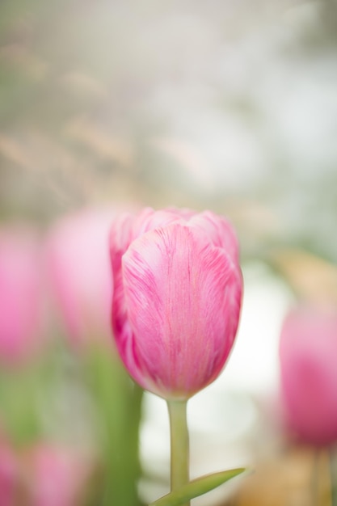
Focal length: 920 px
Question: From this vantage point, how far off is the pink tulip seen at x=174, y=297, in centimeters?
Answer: 31.2 centimeters

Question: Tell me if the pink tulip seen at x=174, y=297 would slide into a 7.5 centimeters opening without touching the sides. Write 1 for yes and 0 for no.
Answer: 1

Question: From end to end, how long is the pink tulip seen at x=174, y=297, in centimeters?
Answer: 6.4 centimeters

